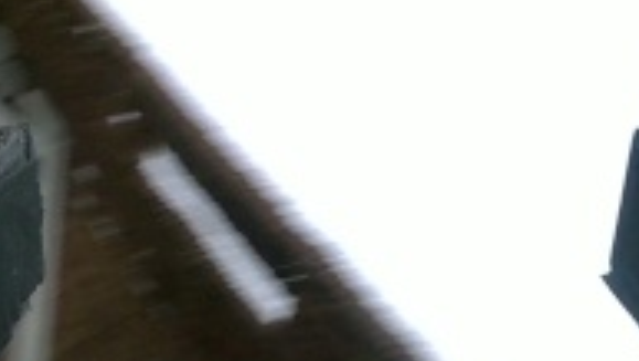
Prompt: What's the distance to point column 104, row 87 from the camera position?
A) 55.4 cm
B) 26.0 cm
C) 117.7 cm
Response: B)

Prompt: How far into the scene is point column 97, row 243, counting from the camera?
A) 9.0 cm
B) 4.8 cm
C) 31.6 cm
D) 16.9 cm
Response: C)

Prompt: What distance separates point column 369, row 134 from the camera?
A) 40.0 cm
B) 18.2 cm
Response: A)

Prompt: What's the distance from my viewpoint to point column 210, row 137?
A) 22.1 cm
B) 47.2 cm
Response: A)

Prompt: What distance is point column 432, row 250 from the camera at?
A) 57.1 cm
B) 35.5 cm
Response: B)

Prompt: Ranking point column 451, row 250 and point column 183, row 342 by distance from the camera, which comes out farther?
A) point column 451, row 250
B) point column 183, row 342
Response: A)

